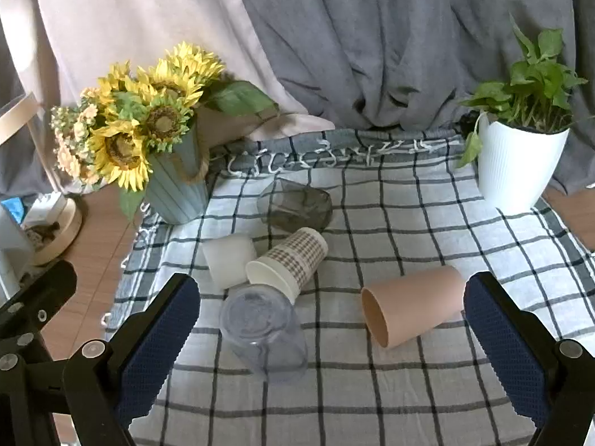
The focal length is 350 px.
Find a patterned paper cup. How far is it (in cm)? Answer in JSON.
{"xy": [292, 261], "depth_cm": 39.5}
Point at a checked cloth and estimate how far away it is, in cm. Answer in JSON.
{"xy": [409, 434], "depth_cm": 26.7}
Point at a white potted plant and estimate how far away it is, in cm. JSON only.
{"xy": [509, 164], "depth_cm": 43.9}
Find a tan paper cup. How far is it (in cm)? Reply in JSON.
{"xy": [405, 307], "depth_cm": 32.3}
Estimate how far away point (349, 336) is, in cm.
36.9
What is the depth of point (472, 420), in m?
0.265
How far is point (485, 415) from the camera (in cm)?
26.7
